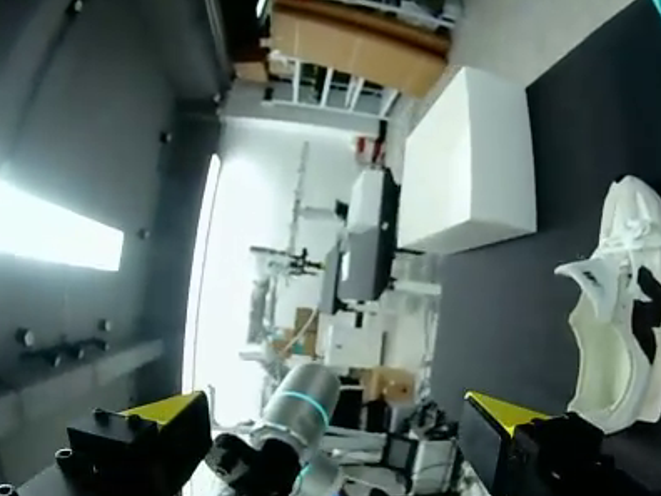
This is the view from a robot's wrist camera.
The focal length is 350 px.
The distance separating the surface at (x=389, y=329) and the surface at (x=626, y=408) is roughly 12.0 feet.
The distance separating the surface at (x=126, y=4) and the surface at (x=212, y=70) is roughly 6.0 feet.
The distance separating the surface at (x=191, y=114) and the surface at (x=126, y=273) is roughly 8.2 feet.
